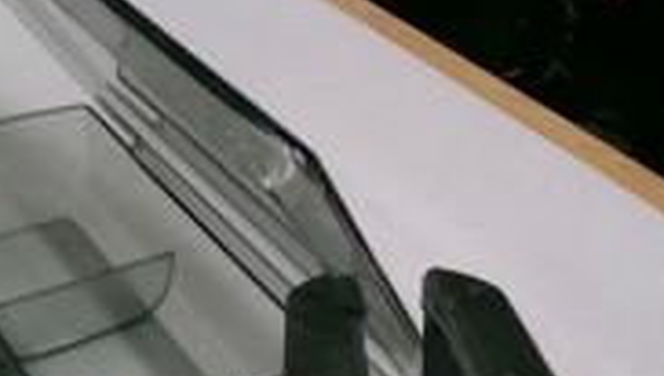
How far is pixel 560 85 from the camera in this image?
1.947m

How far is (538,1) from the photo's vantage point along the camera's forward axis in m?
1.827

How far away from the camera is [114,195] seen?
26.9 centimetres

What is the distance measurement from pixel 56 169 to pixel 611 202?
0.841 ft

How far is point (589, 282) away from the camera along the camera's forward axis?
32.7 cm

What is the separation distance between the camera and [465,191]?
14.44 inches

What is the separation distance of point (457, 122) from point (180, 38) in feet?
0.508

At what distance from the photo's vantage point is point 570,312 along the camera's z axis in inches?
12.09

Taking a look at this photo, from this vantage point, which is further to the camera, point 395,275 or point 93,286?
point 395,275

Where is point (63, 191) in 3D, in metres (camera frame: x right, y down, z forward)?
(-0.094, 0.002, 0.280)

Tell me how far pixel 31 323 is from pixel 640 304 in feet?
0.767

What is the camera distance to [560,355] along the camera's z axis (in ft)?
0.930

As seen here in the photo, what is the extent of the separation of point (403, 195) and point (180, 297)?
0.438 ft

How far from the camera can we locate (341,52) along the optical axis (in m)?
0.463

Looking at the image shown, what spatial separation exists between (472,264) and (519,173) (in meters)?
0.088

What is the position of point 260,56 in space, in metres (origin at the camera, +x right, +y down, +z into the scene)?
(-0.038, -0.069, 0.438)

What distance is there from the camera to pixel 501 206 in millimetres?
362

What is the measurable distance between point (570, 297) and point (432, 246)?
0.059 meters

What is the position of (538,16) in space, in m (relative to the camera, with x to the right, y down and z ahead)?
(0.466, -0.383, 1.854)
